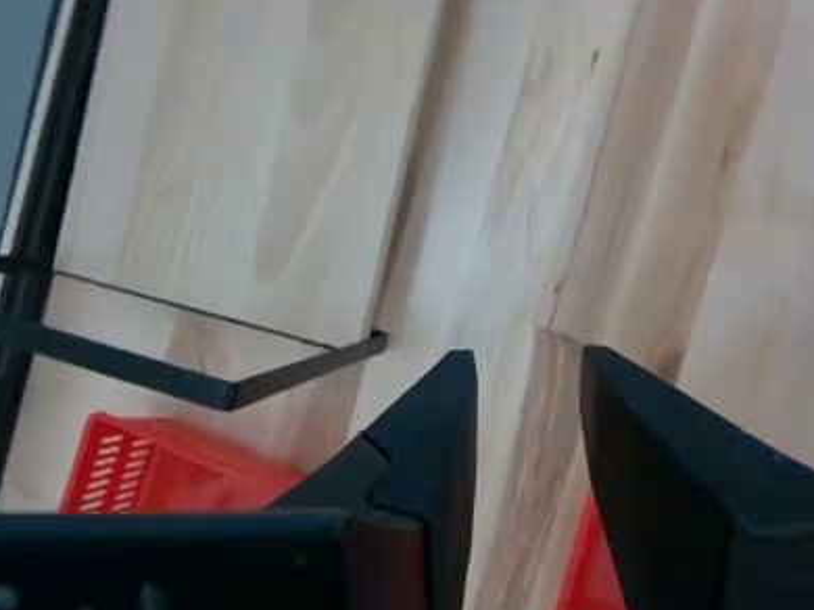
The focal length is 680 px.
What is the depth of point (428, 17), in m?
0.360
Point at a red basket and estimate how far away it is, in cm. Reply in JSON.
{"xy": [153, 466], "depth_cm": 42.5}
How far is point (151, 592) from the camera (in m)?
0.037
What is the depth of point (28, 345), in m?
0.280
